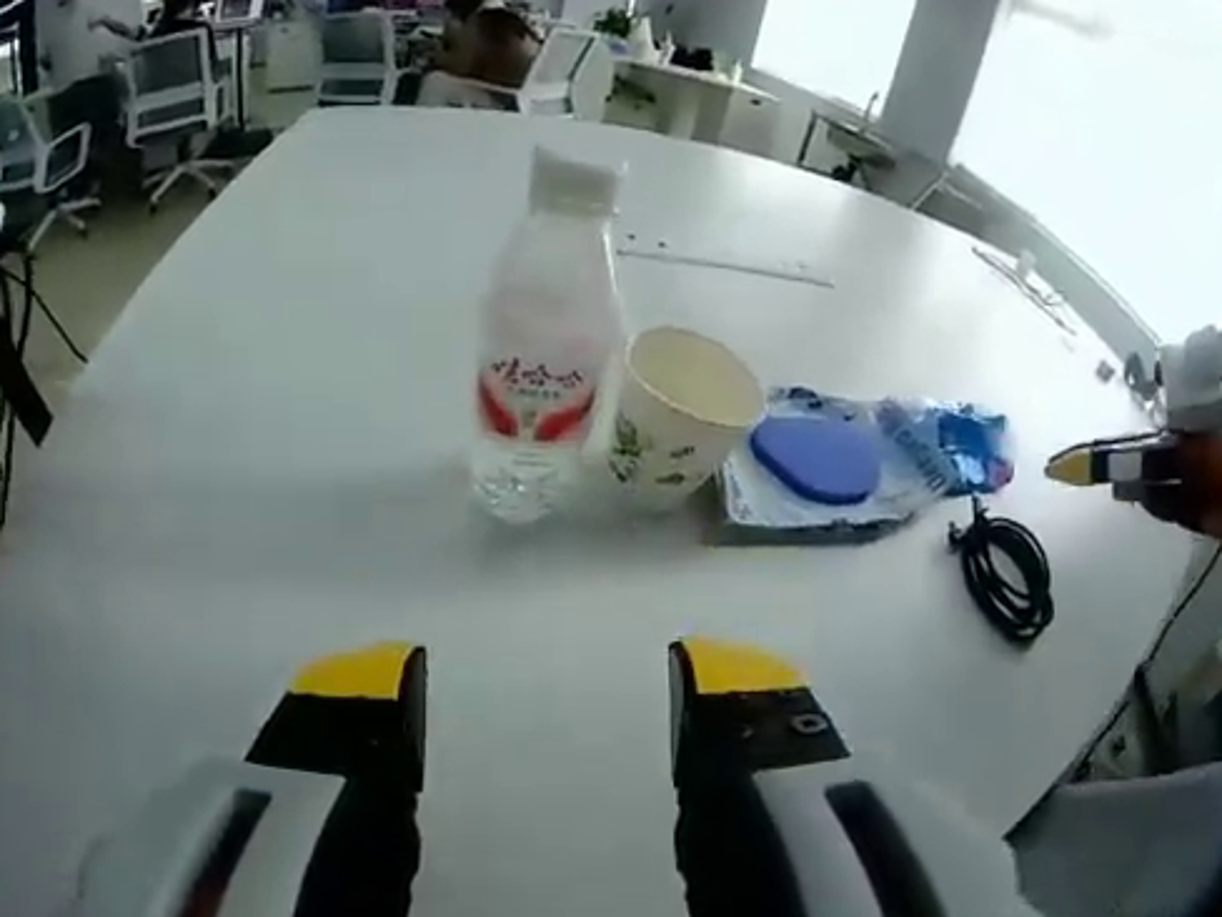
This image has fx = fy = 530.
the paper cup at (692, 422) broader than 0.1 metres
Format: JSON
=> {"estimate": false}
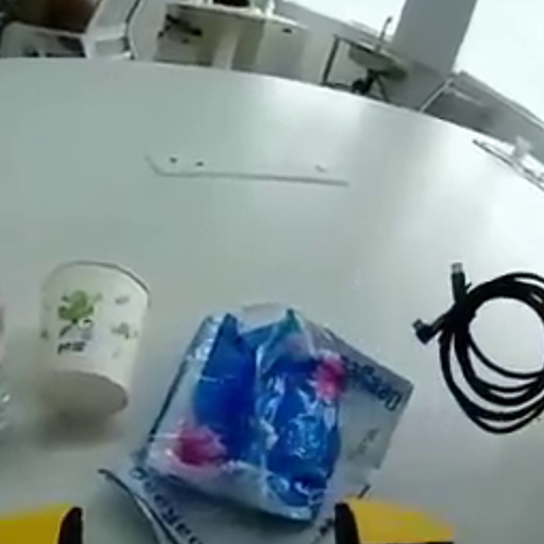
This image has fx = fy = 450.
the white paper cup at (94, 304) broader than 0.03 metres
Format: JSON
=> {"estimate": true}
